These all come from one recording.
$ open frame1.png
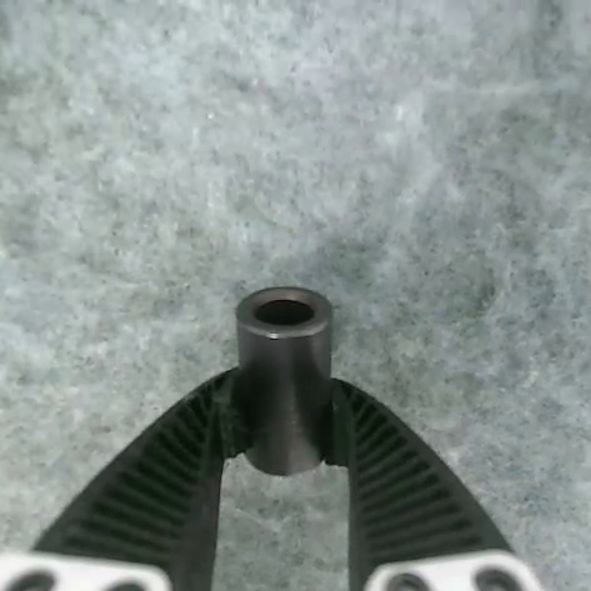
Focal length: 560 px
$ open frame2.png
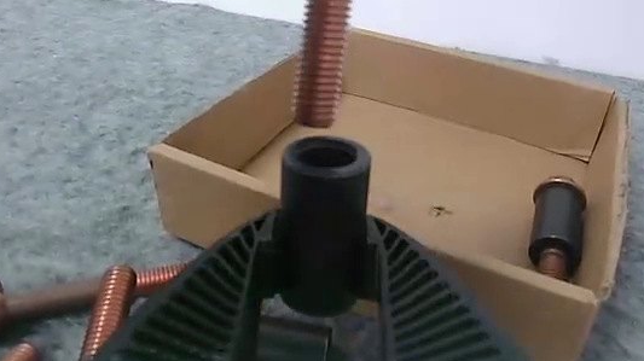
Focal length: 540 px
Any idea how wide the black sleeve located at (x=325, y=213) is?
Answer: 1.9 centimeters
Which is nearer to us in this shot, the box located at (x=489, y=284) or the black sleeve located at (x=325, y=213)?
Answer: the black sleeve
